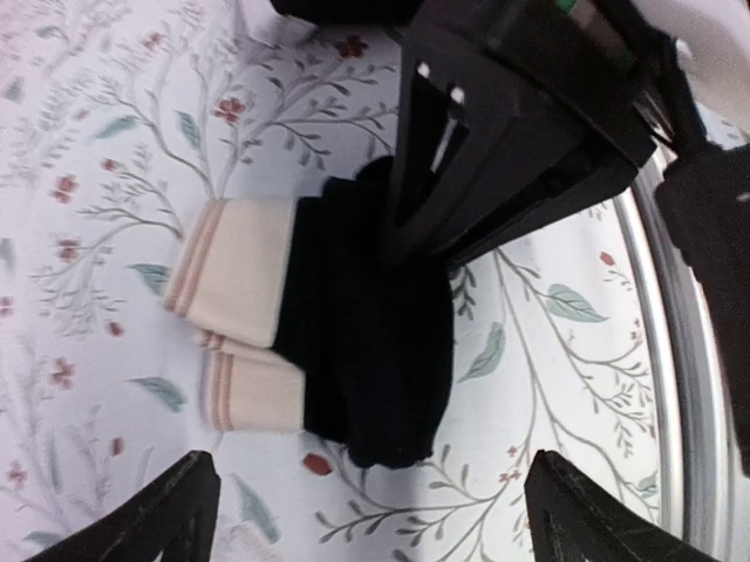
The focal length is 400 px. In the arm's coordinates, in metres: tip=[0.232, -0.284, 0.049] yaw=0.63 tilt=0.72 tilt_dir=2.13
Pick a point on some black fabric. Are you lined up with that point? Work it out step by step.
Black fabric: pixel (389, 316)
Spot straight below the gripper: (365, 448)
Error right in the image ≈ 0.007 m
Error up in the image ≈ 0.046 m
Image right, in the arm's axes = (cos(yaw), sin(yaw)) = (cos(0.63), sin(0.63)) = (0.808, 0.589)
Image up, in the arm's axes = (-sin(yaw), cos(yaw)) = (-0.589, 0.808)
Move = error right · image right + error up · image up = 0.007 · (0.808, 0.589) + 0.046 · (-0.589, 0.808) = (-0.021, 0.041) m
New position = tip + move = (0.232, -0.284) + (-0.021, 0.041) = (0.211, -0.243) m
Distance to move = √((-0.021)² + 0.041²) = 0.046 m
Lined up (within 0.02 m)? 0.046 ≥ 0.02, so no
